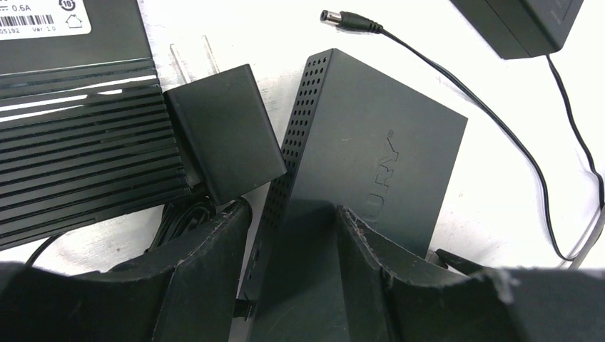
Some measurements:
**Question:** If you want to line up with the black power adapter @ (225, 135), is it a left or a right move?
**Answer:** Left

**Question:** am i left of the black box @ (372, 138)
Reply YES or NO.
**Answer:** YES

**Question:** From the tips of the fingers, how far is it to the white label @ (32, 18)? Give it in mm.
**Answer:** 115 mm

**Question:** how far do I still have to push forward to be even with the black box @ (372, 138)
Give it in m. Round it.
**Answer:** 0.03 m

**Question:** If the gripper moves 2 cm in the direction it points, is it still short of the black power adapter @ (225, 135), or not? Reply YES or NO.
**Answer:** NO

